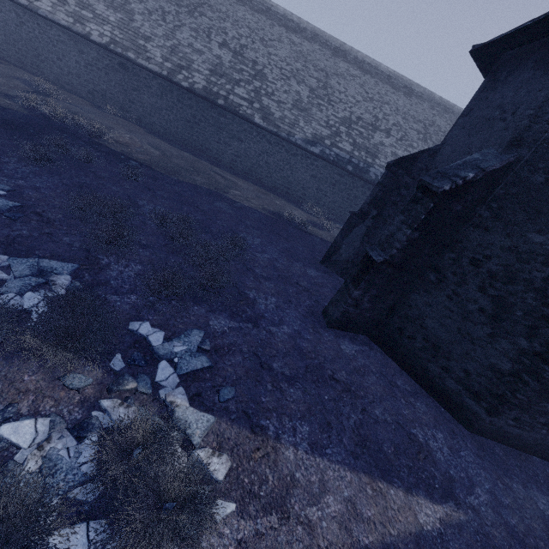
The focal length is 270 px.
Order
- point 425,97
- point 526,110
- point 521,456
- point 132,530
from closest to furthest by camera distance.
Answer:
point 132,530 < point 526,110 < point 521,456 < point 425,97

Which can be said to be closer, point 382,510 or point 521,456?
point 382,510

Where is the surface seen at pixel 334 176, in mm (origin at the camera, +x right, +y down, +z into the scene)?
(3485, -5742, 16047)

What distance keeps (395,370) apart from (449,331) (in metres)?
1.62

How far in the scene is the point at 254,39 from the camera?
54.4 ft

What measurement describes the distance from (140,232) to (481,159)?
25.1 feet

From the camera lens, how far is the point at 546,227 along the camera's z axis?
512cm

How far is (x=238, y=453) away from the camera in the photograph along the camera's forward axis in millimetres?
3867

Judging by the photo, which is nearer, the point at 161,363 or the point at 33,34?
the point at 161,363

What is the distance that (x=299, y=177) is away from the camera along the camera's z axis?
16.3 m

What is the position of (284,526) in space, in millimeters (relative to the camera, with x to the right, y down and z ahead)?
(123, 3130, 3412)

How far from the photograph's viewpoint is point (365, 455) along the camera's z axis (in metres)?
4.68

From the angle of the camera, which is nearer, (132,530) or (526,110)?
(132,530)

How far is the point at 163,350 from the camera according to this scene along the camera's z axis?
457cm

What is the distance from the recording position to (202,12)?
634 inches

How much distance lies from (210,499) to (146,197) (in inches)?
331

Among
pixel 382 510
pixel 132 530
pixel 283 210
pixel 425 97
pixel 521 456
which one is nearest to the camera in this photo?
pixel 132 530

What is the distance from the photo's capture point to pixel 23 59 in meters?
14.9

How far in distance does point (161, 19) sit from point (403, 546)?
896 inches

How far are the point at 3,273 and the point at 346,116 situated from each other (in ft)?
58.4

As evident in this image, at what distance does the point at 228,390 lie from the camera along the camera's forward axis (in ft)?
14.9

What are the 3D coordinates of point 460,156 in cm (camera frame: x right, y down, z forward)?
(457, -291, 676)

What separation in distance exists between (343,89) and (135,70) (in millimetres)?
12086
